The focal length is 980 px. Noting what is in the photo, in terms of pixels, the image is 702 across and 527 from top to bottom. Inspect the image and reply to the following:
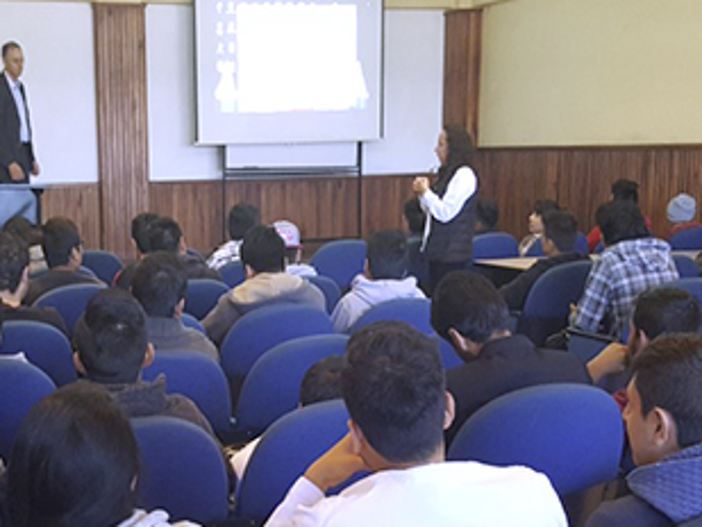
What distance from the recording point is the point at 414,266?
6903mm

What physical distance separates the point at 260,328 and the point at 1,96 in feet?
18.3

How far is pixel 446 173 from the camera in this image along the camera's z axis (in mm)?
6421

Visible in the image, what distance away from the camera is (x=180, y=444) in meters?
2.14

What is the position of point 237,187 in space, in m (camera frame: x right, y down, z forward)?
(-1.28, -0.85, 10.92)

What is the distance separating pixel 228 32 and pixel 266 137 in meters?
1.19

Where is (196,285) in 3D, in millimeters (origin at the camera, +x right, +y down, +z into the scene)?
(-783, 109, 4902)

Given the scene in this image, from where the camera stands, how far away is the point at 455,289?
2832mm

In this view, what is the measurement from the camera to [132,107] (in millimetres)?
10268

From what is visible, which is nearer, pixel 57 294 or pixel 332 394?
pixel 332 394

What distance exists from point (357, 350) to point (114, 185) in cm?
870

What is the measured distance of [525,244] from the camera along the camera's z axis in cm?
766

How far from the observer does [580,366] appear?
2.86m

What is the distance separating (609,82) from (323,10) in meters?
3.04

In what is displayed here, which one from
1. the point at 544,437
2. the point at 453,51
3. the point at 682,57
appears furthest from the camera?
the point at 453,51

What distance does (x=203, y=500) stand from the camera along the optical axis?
86.6 inches

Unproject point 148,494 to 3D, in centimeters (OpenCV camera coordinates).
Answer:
(-45, 51, 213)

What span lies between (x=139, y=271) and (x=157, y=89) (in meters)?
7.33

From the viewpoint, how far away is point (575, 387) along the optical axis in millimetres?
2442

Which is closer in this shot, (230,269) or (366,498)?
(366,498)

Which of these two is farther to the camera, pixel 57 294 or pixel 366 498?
pixel 57 294

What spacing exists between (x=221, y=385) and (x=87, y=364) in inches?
25.2

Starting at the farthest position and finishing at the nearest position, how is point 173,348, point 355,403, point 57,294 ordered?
1. point 57,294
2. point 173,348
3. point 355,403
